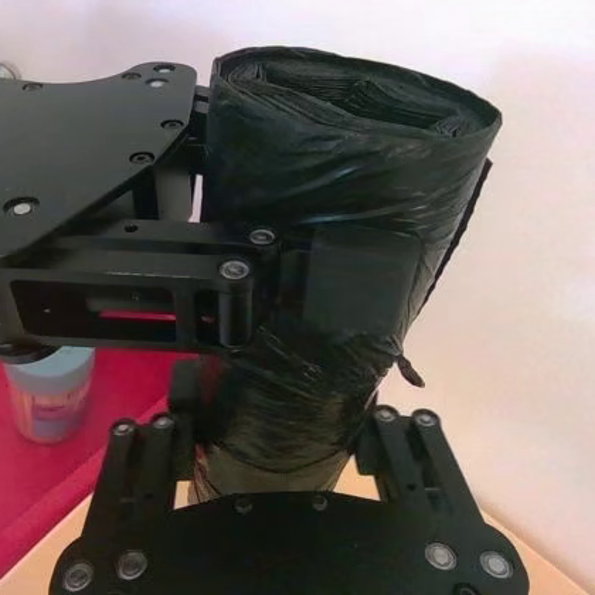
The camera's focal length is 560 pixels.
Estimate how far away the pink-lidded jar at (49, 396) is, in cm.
30.9
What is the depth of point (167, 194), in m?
0.117
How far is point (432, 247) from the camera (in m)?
0.105
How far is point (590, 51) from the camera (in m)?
0.194
